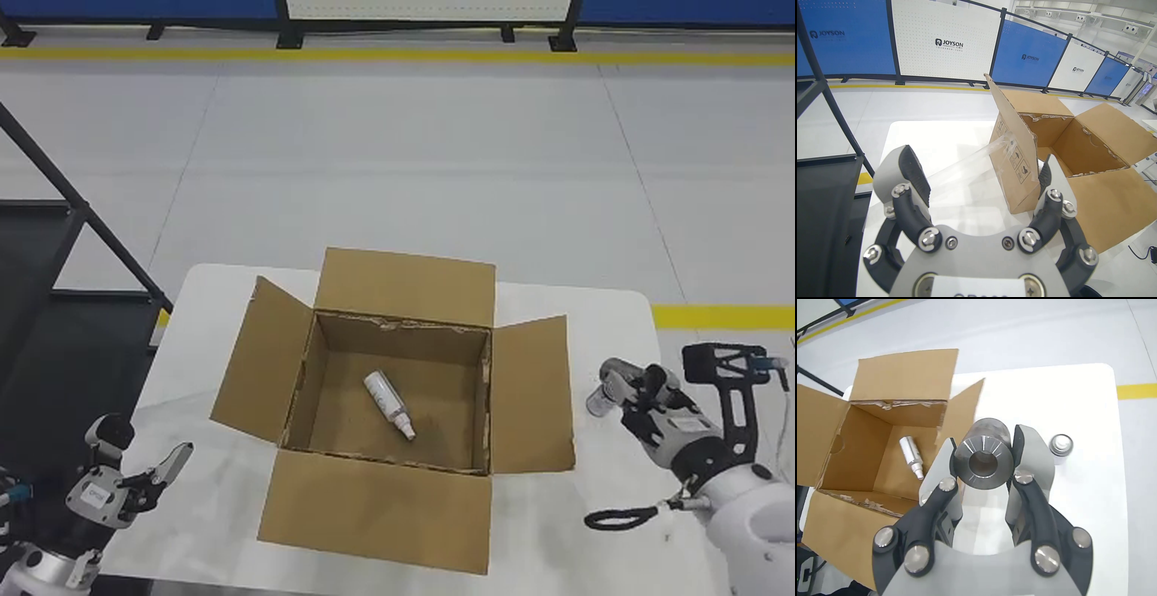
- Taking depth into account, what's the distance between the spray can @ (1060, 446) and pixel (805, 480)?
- Approximately 537 millimeters.
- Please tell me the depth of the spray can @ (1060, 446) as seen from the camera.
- Approximately 306 millimeters.
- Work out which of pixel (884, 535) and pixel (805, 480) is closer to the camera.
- Pixel (884, 535).
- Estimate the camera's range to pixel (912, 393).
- Approximately 382 millimeters.
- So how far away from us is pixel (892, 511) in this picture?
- Approximately 365 millimeters.
